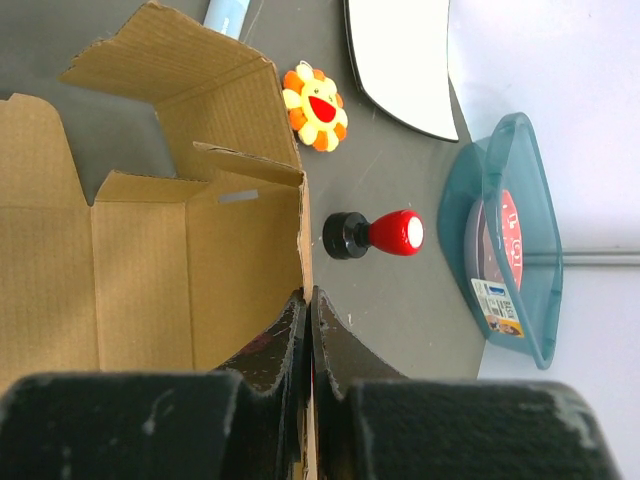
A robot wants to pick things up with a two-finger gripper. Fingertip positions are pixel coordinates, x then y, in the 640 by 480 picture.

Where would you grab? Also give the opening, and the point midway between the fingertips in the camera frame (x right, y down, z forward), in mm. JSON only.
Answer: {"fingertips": [[382, 202], [385, 265]], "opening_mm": 51, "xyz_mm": [52, -8, 316]}

